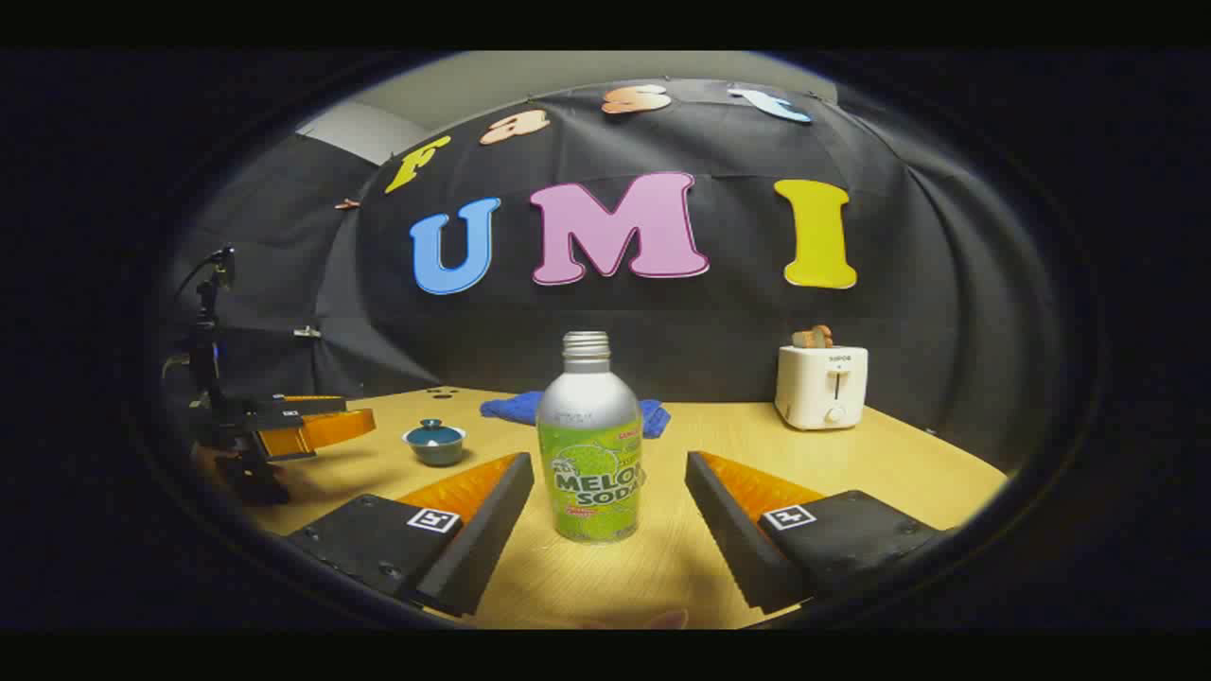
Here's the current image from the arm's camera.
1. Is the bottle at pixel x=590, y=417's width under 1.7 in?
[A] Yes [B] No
[B]
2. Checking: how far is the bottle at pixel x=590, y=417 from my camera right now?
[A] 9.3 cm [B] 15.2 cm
[B]
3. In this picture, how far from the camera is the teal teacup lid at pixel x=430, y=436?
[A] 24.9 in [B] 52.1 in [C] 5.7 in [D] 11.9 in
[D]
